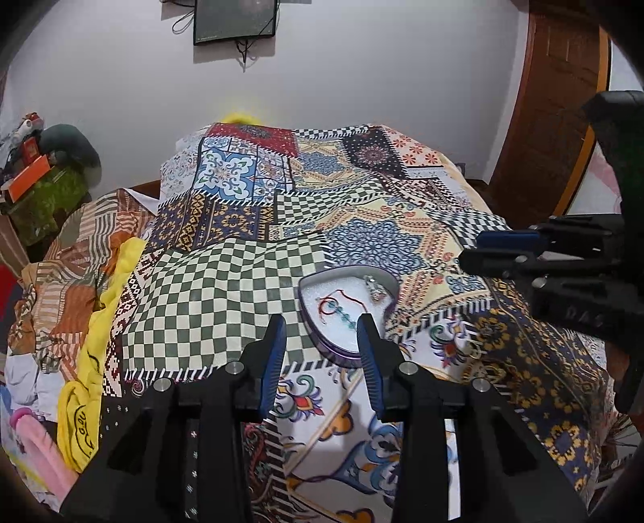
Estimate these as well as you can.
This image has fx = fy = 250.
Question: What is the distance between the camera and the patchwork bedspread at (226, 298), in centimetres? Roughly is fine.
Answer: Approximately 25 centimetres.

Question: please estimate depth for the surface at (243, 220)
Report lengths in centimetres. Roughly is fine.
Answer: Roughly 40 centimetres from the viewpoint.

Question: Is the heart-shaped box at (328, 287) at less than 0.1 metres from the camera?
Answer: no

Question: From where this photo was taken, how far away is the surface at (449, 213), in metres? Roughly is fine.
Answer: It's roughly 0.40 metres from the lens.

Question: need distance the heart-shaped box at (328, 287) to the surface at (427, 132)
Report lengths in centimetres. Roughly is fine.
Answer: Close to 169 centimetres.

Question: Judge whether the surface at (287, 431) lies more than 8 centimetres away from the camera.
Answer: yes

